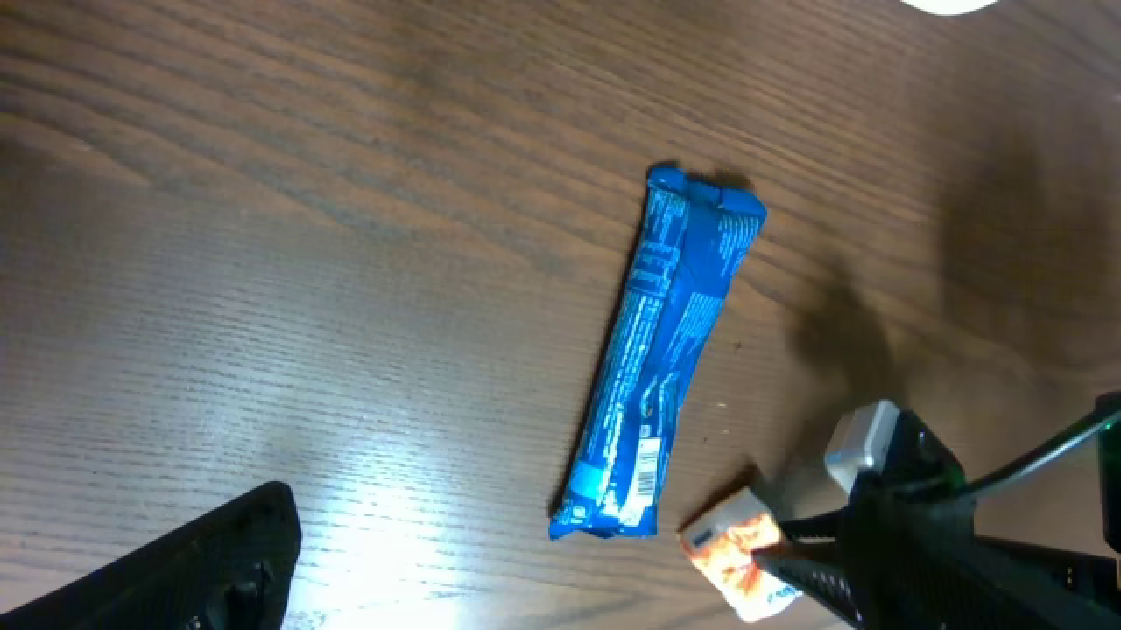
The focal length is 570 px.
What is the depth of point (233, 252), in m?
0.242
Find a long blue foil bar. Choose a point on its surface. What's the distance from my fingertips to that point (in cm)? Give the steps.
Where the fingertips would meet: at (559, 517), depth ≈ 9.5 cm
Long blue foil bar: at (703, 221), depth ≈ 26.9 cm
Ahead = object depth − fingertip depth = 26.9 − 9.5 = 17.4 cm
Right of the fingertips ≈ 6.6 cm
Down from the fingertips ≈ -7.9 cm
Total distance = √(ahead² + right² + down²) = √(17.4² + 6.6² + (-7.9)²) = 20.2 cm
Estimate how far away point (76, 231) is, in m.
0.225
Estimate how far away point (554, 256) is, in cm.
28.1
